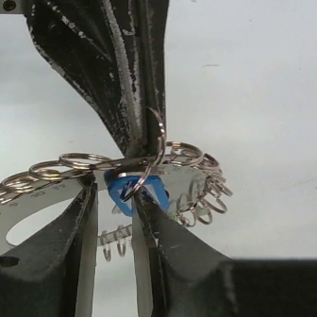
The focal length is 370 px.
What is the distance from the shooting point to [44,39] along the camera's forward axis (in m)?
0.162

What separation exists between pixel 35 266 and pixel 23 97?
0.429 m

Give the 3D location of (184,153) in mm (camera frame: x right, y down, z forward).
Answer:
(10, -2, 155)

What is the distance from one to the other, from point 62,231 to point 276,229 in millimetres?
405

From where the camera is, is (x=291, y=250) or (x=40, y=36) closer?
(x=40, y=36)

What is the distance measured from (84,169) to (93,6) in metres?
0.063

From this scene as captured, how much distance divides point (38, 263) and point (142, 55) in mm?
89

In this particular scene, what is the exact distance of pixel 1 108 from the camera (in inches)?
17.52

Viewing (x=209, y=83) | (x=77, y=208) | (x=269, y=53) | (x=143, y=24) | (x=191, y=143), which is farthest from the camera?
(x=269, y=53)

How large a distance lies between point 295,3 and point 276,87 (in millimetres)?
214

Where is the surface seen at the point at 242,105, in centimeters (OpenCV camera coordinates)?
(11.8, -7.4, 53.8)

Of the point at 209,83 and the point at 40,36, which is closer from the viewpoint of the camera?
the point at 40,36

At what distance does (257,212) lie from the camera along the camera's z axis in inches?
18.23

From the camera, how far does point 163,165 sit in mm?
148

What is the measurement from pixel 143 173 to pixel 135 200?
16 millimetres

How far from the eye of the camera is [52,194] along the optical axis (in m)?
0.143

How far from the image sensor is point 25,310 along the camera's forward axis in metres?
0.048

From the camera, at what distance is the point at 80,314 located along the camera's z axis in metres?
0.086

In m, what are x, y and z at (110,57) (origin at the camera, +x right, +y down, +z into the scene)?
(-0.018, -0.038, 0.137)

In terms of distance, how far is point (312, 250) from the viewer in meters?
0.456

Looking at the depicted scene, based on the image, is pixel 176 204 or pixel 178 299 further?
pixel 176 204

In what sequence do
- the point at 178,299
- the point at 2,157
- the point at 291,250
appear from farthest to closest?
the point at 291,250 > the point at 2,157 > the point at 178,299

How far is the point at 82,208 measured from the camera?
11.3 cm
